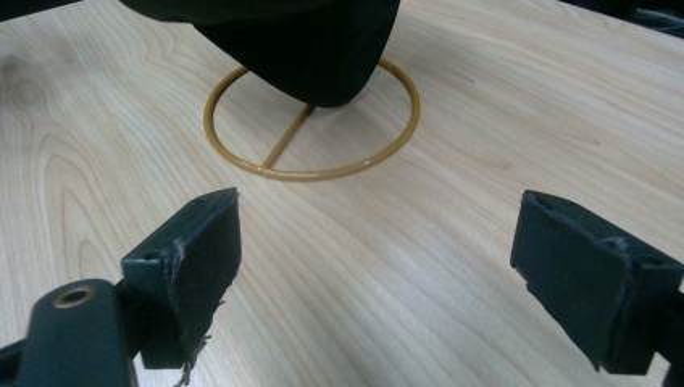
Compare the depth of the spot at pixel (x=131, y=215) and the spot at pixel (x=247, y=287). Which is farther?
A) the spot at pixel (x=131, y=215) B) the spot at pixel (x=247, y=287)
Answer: A) the spot at pixel (x=131, y=215)
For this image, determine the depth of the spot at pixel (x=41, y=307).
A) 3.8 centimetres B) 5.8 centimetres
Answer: B) 5.8 centimetres
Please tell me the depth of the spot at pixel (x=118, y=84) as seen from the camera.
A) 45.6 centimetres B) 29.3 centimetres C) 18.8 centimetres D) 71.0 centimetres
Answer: B) 29.3 centimetres
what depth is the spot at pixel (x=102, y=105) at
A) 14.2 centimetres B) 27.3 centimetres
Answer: B) 27.3 centimetres
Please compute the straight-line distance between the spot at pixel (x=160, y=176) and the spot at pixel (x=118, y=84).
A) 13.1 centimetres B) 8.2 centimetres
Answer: A) 13.1 centimetres
